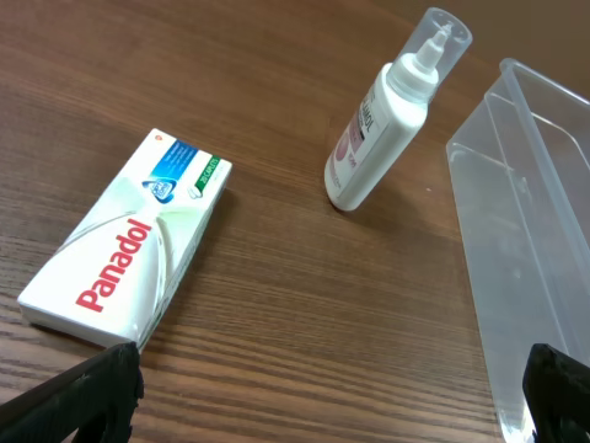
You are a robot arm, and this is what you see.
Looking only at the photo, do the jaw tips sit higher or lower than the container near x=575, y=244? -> lower
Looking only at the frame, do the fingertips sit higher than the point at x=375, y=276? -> no
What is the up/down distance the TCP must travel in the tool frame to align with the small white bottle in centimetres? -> up 2.1 centimetres
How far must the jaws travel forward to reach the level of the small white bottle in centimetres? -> about 16.7 centimetres
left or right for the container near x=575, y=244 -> right
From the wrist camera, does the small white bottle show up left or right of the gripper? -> right
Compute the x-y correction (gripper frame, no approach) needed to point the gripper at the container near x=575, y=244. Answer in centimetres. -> right 14.1 centimetres, down 4.1 centimetres
